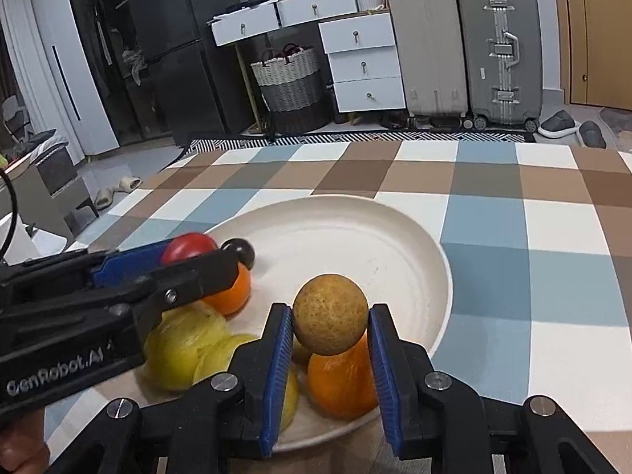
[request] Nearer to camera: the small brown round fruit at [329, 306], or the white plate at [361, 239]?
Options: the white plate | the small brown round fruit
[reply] the small brown round fruit
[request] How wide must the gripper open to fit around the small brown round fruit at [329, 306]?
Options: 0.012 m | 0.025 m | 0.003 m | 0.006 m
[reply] 0.025 m
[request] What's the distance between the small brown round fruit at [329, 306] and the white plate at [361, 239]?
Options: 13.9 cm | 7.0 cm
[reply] 13.9 cm
